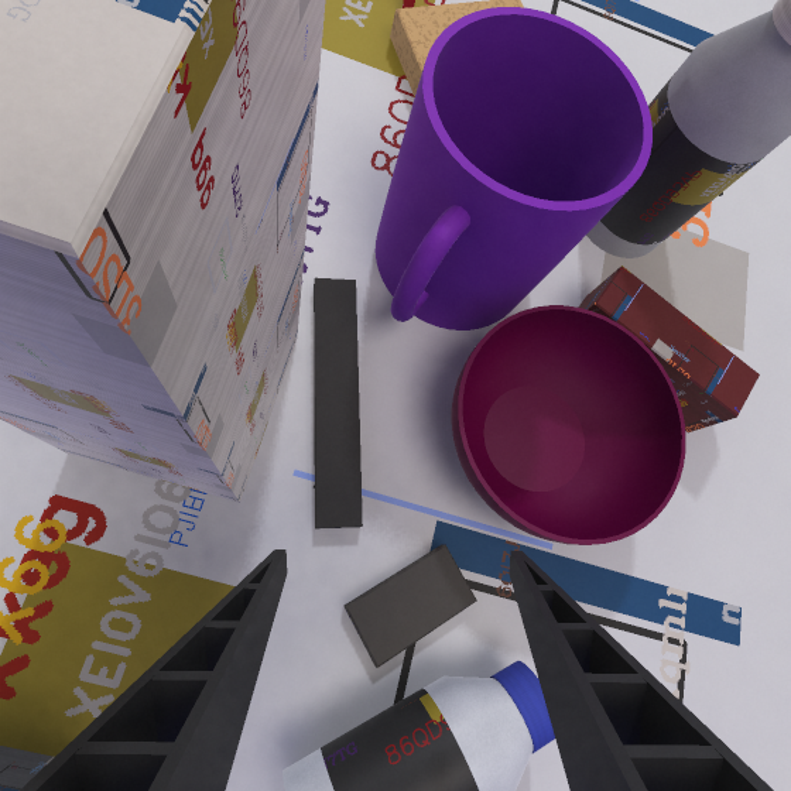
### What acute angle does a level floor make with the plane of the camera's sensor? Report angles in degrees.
20

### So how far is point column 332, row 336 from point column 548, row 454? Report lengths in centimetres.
12.0

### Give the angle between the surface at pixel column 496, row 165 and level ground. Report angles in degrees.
89

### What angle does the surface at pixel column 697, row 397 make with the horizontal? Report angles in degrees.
90

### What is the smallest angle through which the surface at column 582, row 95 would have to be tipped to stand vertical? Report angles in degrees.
0

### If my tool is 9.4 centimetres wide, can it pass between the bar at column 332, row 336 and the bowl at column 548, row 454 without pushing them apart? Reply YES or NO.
NO

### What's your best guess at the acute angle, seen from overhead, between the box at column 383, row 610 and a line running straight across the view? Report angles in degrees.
30

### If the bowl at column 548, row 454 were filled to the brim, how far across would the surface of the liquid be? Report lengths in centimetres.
10.0

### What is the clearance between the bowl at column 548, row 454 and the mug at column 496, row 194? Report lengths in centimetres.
1.0

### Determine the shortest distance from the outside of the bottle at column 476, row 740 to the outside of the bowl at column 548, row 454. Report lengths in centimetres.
4.9

